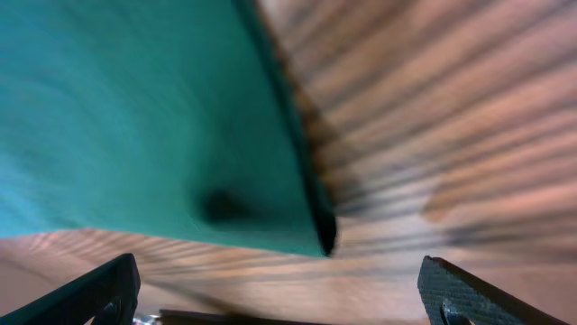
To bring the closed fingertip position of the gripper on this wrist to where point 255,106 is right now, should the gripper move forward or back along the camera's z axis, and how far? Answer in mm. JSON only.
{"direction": "back", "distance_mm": 21}

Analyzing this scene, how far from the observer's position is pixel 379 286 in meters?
0.15

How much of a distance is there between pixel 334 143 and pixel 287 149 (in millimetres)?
13

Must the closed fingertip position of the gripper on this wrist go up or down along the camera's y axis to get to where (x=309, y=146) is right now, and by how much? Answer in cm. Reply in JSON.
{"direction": "up", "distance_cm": 3.9}

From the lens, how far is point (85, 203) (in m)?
0.17

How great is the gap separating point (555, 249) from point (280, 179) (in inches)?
3.32

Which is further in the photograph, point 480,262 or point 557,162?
point 480,262

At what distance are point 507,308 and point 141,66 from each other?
0.333ft

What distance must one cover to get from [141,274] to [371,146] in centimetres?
32.2

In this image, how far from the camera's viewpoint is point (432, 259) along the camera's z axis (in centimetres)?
8.9

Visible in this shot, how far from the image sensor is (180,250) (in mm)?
194

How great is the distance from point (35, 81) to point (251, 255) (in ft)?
0.40

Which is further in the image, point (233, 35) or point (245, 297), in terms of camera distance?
point (245, 297)

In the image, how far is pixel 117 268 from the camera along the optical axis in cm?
8.1

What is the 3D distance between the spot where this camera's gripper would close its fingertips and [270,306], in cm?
17.7

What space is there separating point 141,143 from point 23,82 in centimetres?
4.0

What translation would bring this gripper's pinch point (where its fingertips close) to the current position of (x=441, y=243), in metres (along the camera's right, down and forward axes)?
(0.054, -0.007, 0.005)

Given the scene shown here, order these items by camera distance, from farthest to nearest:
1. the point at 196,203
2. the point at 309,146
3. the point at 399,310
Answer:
the point at 399,310 → the point at 196,203 → the point at 309,146

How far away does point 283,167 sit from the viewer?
89 millimetres

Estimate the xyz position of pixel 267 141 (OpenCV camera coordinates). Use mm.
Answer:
(-5, -6, 82)

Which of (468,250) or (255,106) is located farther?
(468,250)

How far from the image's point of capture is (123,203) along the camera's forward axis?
15.5 centimetres

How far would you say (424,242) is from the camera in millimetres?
103

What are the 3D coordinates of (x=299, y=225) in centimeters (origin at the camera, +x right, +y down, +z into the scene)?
(0.5, 2.3, 10.8)

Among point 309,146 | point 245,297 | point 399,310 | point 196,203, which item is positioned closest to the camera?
point 309,146

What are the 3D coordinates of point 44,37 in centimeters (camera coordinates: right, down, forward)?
(-6.3, -3.3, 7.6)

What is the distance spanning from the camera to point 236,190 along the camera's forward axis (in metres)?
0.11
